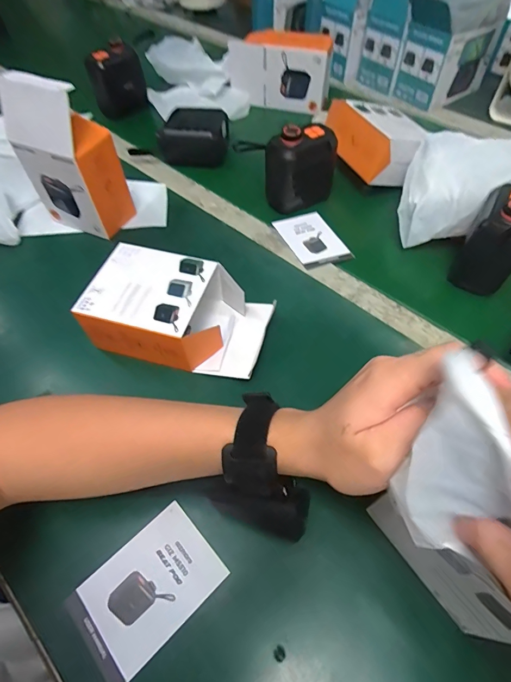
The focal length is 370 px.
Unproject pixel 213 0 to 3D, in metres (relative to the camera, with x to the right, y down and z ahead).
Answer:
(-0.112, -0.915, 1.008)

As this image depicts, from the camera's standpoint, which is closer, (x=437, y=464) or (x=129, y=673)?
(x=437, y=464)

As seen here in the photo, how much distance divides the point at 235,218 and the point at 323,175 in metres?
0.13

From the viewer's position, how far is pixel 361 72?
0.74m

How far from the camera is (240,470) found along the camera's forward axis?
0.24 m

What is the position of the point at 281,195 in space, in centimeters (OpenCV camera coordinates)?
(3.5, -20.0, 51.4)

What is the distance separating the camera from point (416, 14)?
605 mm

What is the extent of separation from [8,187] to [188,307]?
384 millimetres

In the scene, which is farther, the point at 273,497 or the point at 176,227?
the point at 176,227

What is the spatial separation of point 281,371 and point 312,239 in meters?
0.20

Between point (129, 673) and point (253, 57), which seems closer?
point (129, 673)

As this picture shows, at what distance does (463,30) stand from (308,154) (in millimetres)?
374

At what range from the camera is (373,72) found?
0.72 m

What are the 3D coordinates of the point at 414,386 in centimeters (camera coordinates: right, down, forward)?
(8.4, 2.4, 19.7)

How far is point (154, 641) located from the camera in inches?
10.18

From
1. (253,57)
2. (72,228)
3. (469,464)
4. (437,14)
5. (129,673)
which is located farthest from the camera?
(253,57)

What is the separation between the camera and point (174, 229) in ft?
1.68

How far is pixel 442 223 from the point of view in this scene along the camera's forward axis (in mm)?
445

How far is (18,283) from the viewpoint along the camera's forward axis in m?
0.54

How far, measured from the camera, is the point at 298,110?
0.69m

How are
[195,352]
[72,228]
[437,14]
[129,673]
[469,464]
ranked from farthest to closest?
[437,14]
[72,228]
[195,352]
[129,673]
[469,464]

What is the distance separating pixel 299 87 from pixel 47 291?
55.0cm

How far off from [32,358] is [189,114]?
1.520 feet
